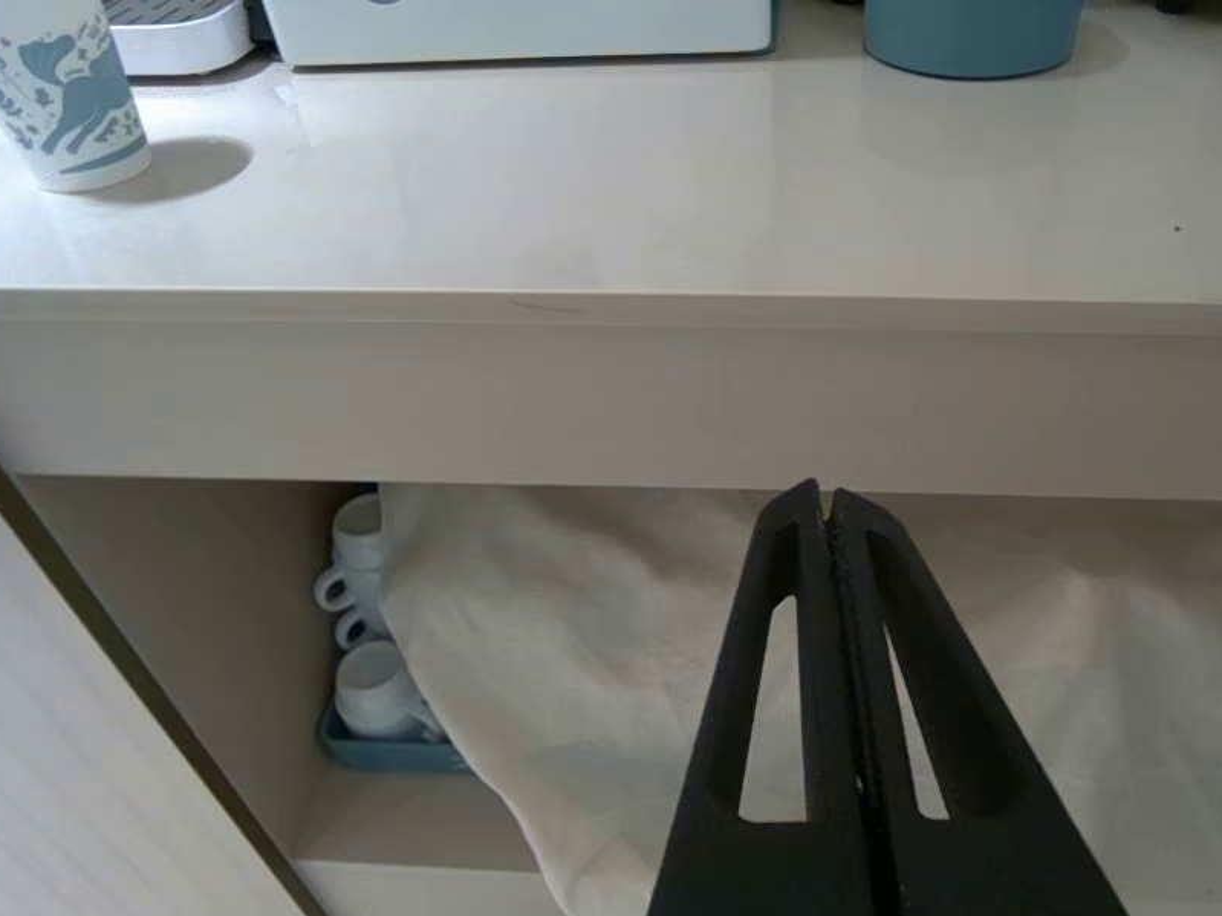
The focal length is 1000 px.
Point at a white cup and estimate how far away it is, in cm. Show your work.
Location: (381, 705)
Edges: (351, 651), (398, 735)
Size in pixels = √((398 − 351)² + (735 − 651)²) = 96 px
Actual size ≈ 7.6 cm
Distance from the camera = focal length × actual size / size in pixels = 1000 × 7.6 / 96 = 79.2 cm
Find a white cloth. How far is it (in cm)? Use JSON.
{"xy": [1163, 617], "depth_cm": 65.5}
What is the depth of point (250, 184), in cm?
46.5
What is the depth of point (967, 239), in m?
0.407
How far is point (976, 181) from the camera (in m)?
0.444
